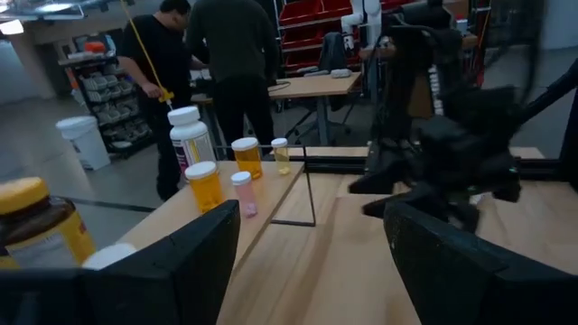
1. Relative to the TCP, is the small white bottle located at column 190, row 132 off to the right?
No
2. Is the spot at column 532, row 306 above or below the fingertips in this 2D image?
Below
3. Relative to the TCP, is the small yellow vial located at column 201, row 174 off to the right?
No
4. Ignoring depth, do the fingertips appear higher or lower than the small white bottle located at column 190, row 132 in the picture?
Lower
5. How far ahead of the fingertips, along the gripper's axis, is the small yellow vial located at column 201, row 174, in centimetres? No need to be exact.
29
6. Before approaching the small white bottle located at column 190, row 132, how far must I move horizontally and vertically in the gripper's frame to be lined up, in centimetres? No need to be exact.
left by 18 / down by 6
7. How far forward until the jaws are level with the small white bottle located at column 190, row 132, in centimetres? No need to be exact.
39
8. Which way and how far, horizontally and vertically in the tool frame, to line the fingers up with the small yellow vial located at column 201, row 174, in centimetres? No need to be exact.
left by 14 / down by 10
